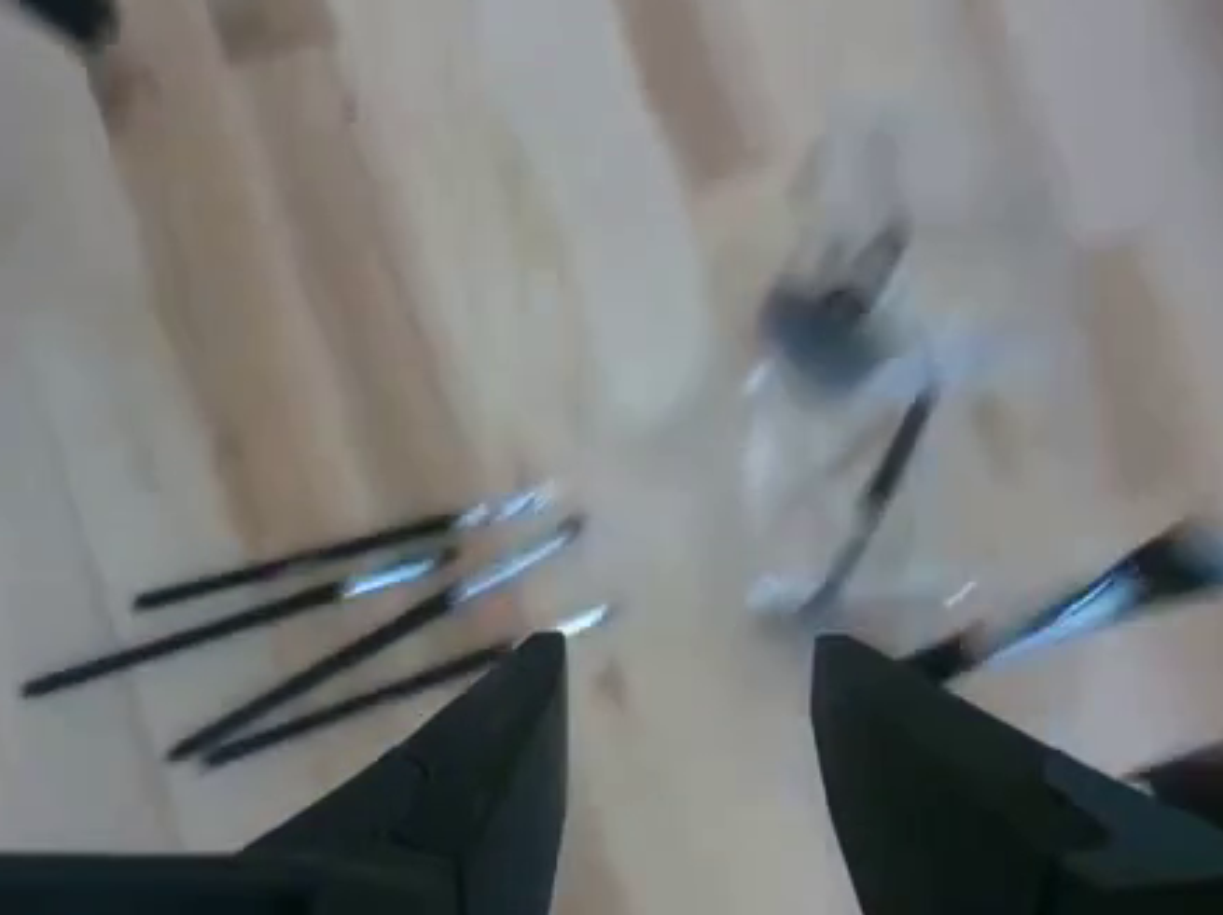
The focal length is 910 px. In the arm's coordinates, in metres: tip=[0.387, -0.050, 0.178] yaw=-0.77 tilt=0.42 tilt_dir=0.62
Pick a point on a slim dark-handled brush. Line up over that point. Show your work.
Slim dark-handled brush: at (535, 555)
Spot straight below the gripper: (591, 594)
Error right in the picture ~ -0.018 m
Error up in the picture ~ 0.013 m
Picture right, in the arm's axes = (cos(yaw), sin(yaw)) = (cos(-0.77), sin(-0.77)) = (0.718, -0.696)
Picture up, in the arm's axes = (-sin(yaw), cos(yaw)) = (0.696, 0.718)
Move = error right * picture right + error up * picture up = -0.018 * (0.718, -0.696) + 0.013 * (0.696, 0.718) = (-0.004, 0.022) m
New position = tip + move = (0.387, -0.050) + (-0.004, 0.022) = (0.383, -0.028) m
Distance to move = sqrt((-0.004)**2 + 0.022**2) = 0.022 m
Lined up before moving (within 0.02 m)? 0.022 >= 0.02, so no
